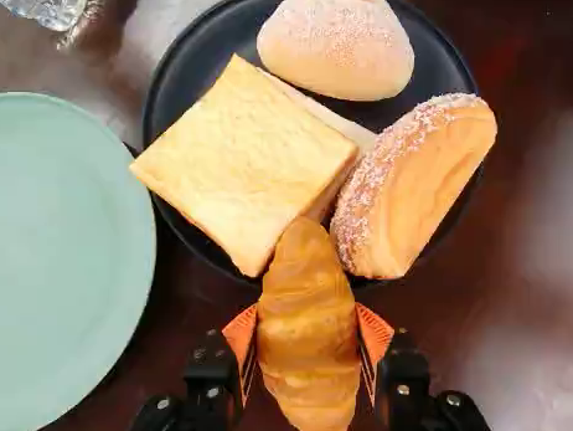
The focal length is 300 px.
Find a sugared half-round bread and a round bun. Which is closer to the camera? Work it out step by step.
Sugared half-round bread: at (413, 184), depth ≈ 17.2 cm
Round bun: at (336, 41), depth ≈ 19.3 cm
Comparison: 17.2 < 19.3
Closer: sugared half-round bread
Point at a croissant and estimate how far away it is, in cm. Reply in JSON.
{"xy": [309, 345], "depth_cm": 15.2}
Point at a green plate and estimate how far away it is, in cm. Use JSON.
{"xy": [16, 258], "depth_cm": 22.2}
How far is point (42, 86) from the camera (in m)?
0.25
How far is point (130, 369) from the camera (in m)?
0.21
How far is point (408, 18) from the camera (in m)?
0.24
